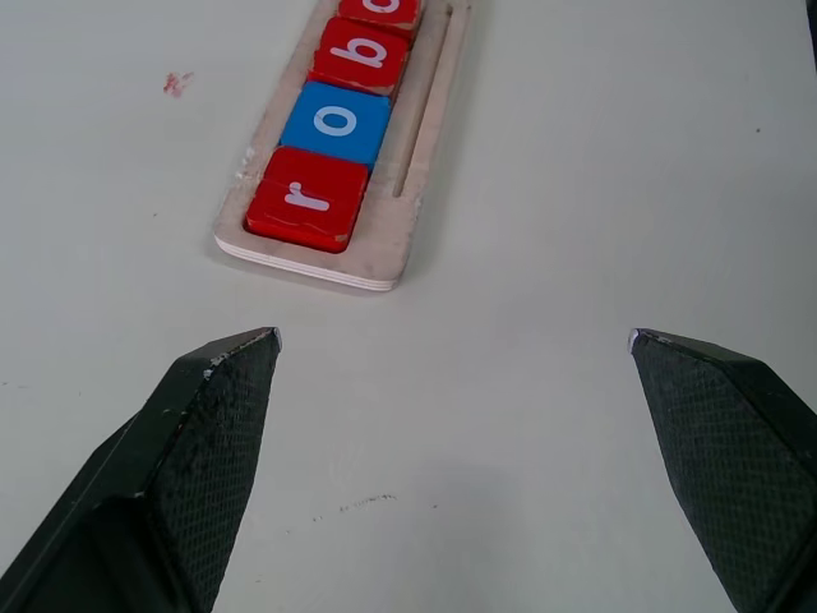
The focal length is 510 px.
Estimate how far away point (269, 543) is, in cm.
11.9
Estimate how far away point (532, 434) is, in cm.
13.9
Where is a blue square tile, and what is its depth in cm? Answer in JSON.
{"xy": [336, 121], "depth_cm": 16.8}
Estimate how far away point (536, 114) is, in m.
0.192
